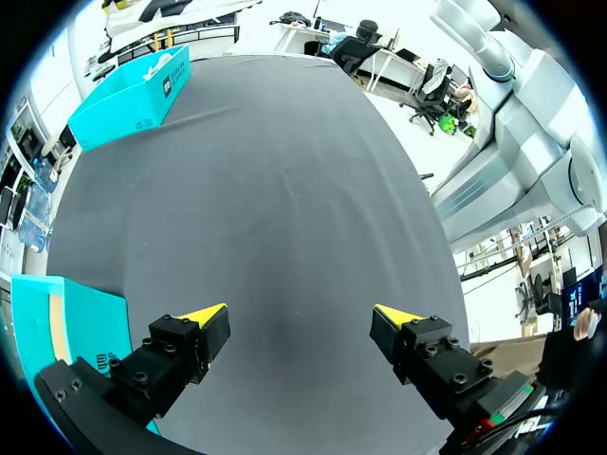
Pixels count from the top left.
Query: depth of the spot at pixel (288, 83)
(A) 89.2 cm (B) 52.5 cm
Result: (B)
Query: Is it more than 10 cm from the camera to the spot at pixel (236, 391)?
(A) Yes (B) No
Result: (A)
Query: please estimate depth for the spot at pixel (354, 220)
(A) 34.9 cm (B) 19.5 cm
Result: (A)
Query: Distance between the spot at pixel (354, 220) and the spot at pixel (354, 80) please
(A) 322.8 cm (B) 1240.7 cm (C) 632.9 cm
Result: (A)
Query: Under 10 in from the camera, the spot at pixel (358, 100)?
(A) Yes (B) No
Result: (B)
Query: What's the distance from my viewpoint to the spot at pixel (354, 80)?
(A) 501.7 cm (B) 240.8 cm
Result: (B)
